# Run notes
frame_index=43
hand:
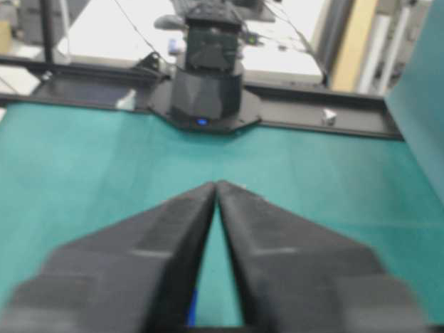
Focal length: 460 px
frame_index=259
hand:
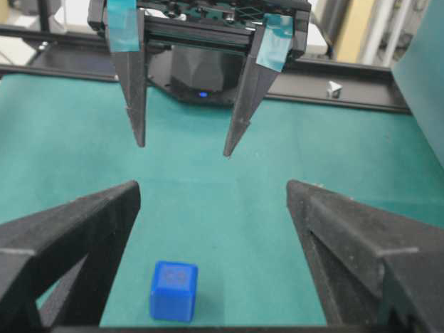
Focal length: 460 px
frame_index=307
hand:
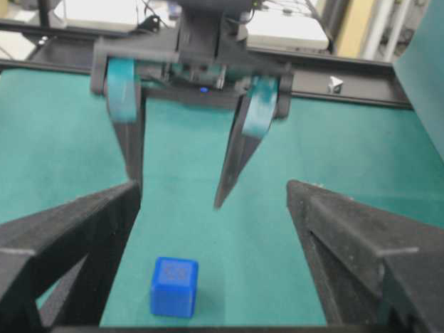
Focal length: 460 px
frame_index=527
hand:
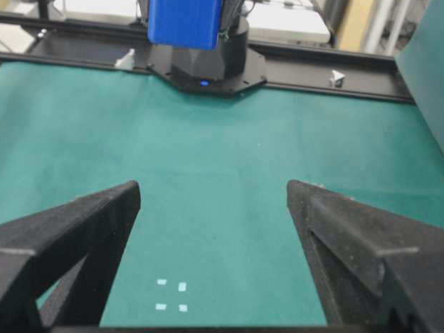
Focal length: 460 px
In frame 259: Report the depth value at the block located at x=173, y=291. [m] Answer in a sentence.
Its depth is about 0.373m.
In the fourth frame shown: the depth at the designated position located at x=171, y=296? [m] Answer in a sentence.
I'd say 0.397m.
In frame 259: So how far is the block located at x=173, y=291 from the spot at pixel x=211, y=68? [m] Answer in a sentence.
My estimate is 0.367m.
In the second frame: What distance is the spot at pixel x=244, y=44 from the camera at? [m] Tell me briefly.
Depth: 0.276m.
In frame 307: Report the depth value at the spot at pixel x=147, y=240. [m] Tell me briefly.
Depth: 0.452m.
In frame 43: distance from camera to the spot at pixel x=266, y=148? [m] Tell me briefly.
0.690m from the camera.
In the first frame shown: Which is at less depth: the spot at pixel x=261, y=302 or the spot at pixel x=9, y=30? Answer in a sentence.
Pretty sure it's the spot at pixel x=261, y=302.
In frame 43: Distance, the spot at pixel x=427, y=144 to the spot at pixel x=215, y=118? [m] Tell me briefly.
Roughly 0.306m in a straight line.
